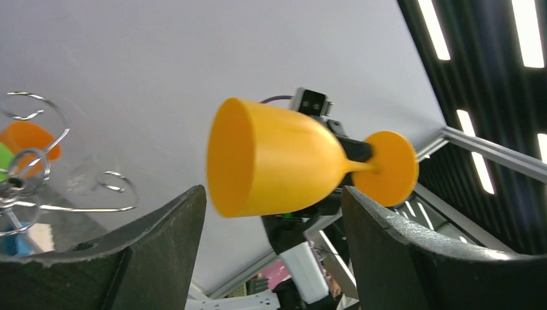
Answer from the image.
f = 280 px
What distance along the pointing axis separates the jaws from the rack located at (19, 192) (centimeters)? 2.0
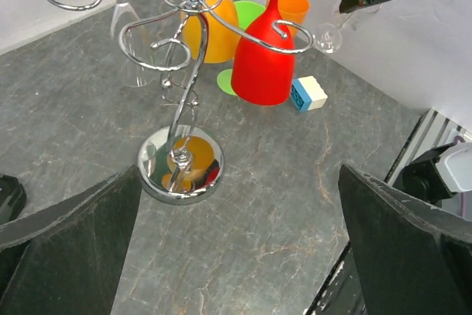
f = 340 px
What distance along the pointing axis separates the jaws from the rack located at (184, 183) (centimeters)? 19.1
